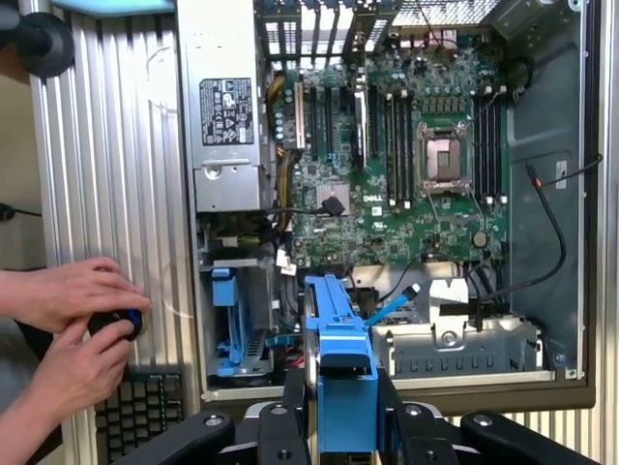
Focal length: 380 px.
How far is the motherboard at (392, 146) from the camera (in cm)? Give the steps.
True size ≈ 29.0 cm
Edge pixels: (388, 52), (397, 263)
Size in the image = √((397 − 388)² + (263 − 52)²) = 211 px
Depth = focal length × true size / size in the image = 380 × 29.0 / 211 = 52.2 cm
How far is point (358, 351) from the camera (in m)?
0.12
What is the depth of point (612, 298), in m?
0.58
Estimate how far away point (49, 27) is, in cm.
51.3
